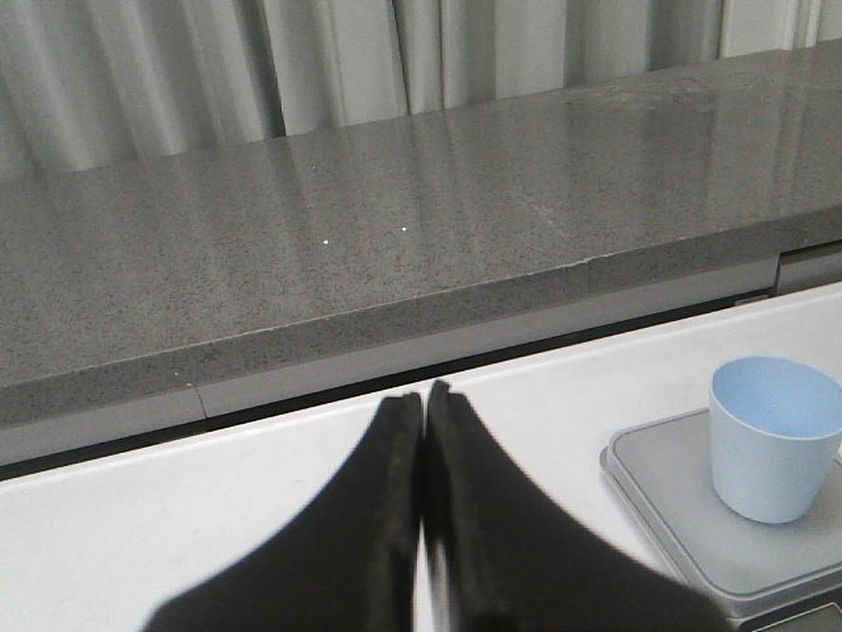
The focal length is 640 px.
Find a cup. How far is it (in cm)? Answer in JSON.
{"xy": [776, 408], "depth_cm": 40.9}
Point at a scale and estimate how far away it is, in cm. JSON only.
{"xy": [772, 576], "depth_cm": 37.6}
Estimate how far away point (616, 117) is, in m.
0.979
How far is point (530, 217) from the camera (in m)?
0.696
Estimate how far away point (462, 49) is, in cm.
112.3
